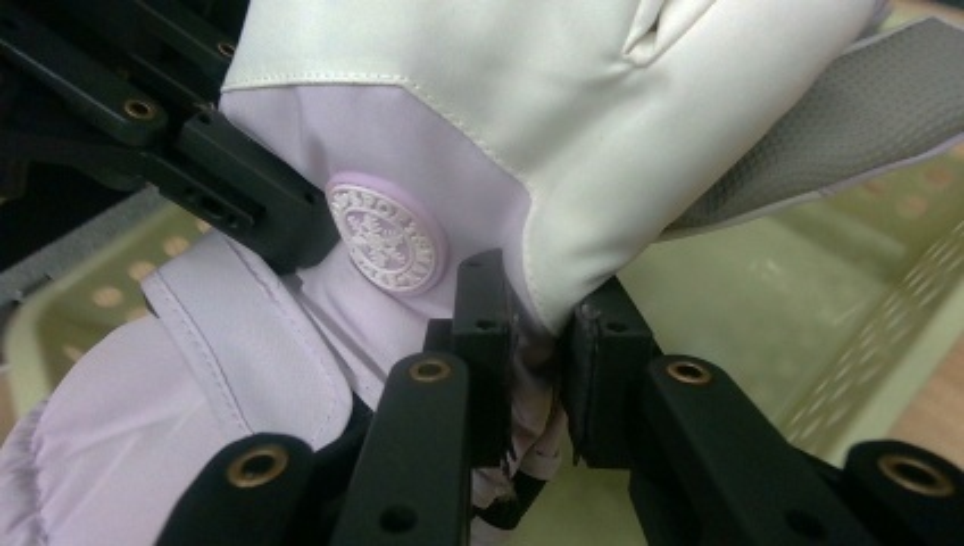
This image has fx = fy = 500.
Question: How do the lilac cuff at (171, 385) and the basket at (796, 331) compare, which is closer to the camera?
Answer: lilac cuff

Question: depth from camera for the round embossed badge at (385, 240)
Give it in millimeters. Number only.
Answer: 96

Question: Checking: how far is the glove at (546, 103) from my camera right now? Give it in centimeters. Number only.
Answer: 7.7

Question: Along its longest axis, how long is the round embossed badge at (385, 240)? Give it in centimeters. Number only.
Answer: 2.7

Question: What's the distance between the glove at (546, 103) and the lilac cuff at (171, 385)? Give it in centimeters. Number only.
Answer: 9.5

